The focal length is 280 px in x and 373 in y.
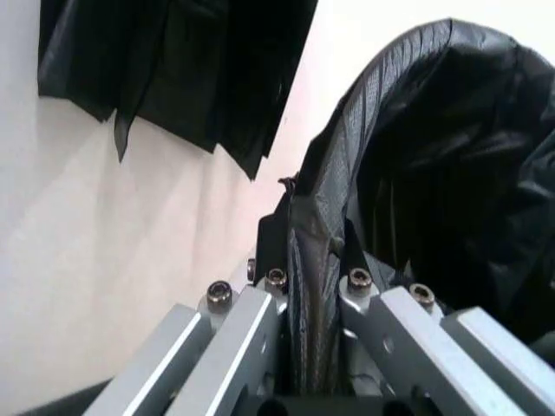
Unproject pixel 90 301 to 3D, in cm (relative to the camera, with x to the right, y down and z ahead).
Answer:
(-26.6, 9.9, 39.9)

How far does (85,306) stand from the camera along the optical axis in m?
0.397

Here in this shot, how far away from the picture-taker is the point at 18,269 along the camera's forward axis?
0.325 meters

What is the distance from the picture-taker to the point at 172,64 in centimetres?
32.2

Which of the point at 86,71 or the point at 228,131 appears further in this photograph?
the point at 228,131

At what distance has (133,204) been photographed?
38.8 cm

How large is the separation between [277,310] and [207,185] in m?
0.386

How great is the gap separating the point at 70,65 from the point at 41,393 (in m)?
0.364

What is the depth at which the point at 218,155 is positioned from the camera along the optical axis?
45.1cm

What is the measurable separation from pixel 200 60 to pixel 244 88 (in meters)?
0.061

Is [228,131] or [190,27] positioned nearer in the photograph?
[190,27]

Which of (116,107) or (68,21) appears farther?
(116,107)

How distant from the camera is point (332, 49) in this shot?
1.670 ft

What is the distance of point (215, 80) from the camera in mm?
363

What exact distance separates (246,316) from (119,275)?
1.327ft

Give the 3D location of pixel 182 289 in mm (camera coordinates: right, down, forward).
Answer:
(-168, 109, 505)

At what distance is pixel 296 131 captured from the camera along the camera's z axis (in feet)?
1.753
